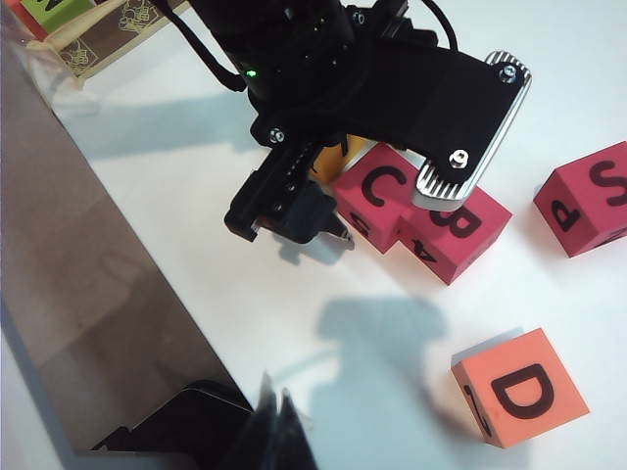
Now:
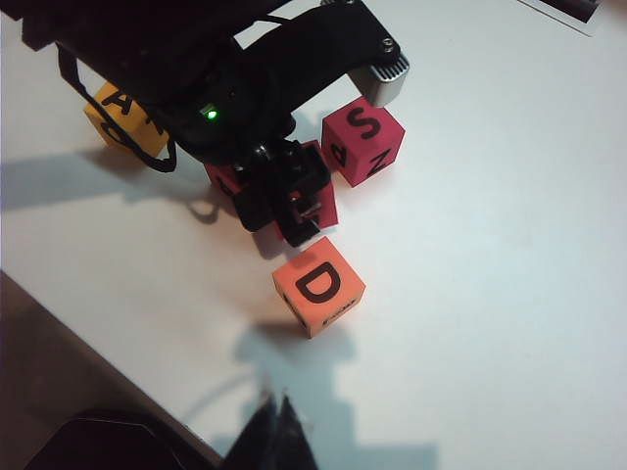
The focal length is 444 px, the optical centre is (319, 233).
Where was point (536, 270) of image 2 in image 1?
out of view
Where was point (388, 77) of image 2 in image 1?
moved
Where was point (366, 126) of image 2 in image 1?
[616, 188]
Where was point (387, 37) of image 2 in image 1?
moved
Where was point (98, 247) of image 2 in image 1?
[260, 269]
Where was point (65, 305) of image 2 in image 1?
[218, 327]
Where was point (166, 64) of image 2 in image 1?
moved
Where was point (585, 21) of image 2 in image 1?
out of view
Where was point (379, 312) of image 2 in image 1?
[584, 434]
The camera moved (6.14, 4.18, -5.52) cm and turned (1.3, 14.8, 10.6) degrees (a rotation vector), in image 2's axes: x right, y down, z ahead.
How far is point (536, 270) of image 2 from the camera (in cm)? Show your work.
Same point in image 1: out of view, so can't triangulate
Depth ~ 38.8 cm
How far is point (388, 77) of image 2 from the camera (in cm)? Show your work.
Same point in image 1: it moved, so can't triangulate
Depth ~ 24.2 cm
